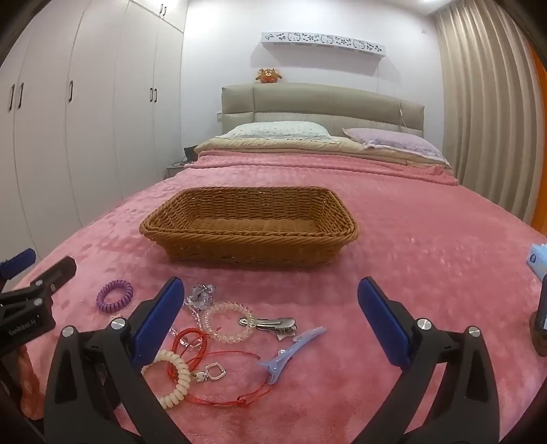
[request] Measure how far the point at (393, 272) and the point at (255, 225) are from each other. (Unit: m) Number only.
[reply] 0.235
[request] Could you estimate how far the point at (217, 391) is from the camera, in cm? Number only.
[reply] 11.9
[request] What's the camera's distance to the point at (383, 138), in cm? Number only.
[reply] 112.0
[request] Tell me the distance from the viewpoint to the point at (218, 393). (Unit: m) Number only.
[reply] 0.117
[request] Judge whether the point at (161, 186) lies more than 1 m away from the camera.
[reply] No
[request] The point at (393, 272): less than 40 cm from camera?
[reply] Yes
